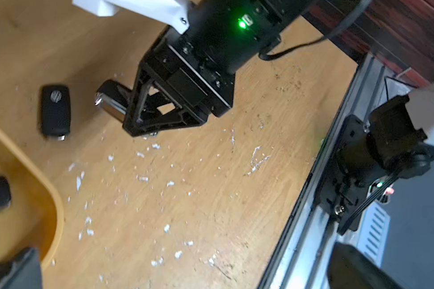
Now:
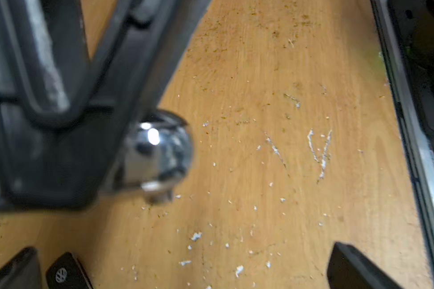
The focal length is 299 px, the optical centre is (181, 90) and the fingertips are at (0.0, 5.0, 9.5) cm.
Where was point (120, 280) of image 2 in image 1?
[91, 132]
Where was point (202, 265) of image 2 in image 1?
[149, 164]
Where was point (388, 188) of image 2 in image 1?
[277, 207]
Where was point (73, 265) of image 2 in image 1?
[67, 98]
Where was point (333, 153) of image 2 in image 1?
[262, 168]
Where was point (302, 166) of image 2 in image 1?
[241, 160]
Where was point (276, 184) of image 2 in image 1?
[221, 157]
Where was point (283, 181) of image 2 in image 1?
[226, 159]
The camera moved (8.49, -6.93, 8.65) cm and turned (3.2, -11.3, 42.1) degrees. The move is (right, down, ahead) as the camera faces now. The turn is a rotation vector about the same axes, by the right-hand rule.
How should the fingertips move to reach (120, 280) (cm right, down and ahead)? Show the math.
Match in image 1: (91, 132)
Lens distortion: small, but non-square pixels can throw off triangulation
Depth by eye: about 29.2 cm
Right of the camera: about -6.0 cm
Down from the camera: about 17.4 cm
From the fingertips = (right, down, depth) - fingertips = (-6.0, 17.4, 29.2) - (0.0, 5.0, 9.5) = (-6.0, 12.4, 19.7) cm
Would the fingertips close on that exact spot? no
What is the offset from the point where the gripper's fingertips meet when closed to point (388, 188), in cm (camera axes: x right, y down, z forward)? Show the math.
Match in image 1: (277, 207)
Lens distortion: small
Without the rotation = (277, 207) rotated by (-3.2, 11.3, -42.1) degrees = (415, 109)
Shift in y = 109 - 188 = -79 px
Pixels from centre = 109 - 90 = 19 px
Depth = (focal length * move down - pixels from centre * move ahead) / shift = (299 * (-6.93) - 19 * 8.65) / (-79) = (-2072.07 - 164.35) / (-79) = -2236.42 / (-79) = 28.3 cm
Right of the camera: about 19.6 cm
Down from the camera: about 8.6 cm
From the fingertips = (right, down, depth) - fingertips = (19.6, 8.6, 28.3) - (0.0, 5.0, 9.5) = (19.6, 3.6, 18.8) cm
Would the fingertips close on that exact spot? no
